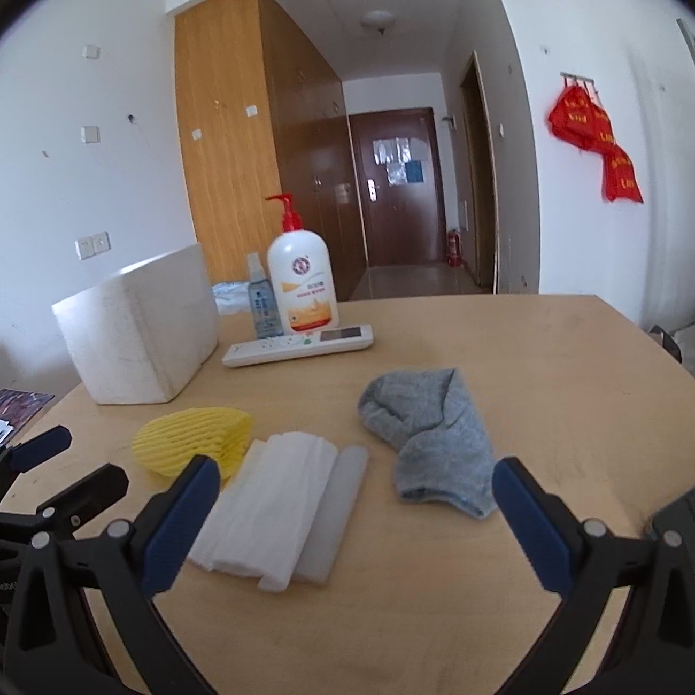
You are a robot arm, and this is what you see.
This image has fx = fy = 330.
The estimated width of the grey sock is 0.063 m.
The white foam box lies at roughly 0.298 m from the camera.
